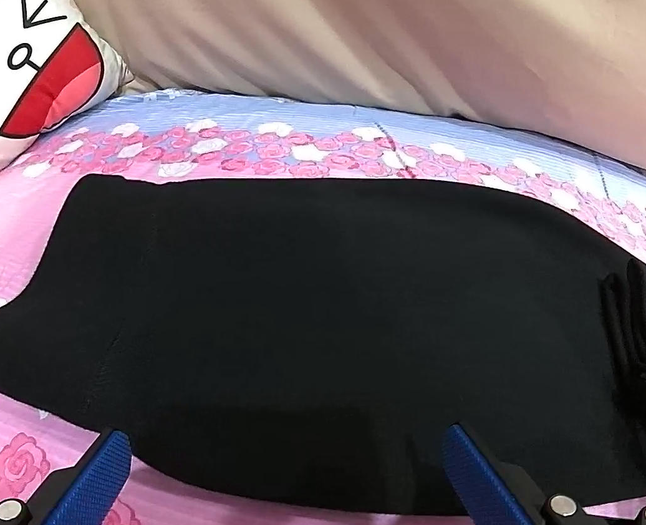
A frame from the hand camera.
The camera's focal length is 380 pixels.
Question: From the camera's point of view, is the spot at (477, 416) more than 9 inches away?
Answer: No

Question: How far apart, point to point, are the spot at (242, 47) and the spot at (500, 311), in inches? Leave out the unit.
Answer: 16.6

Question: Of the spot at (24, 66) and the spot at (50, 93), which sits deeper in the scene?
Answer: spot at (50, 93)

